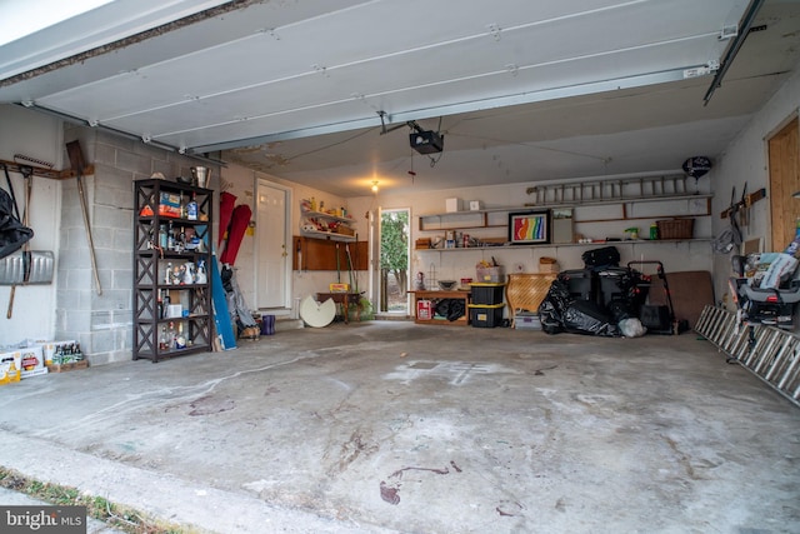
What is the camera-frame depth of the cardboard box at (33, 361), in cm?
394.3
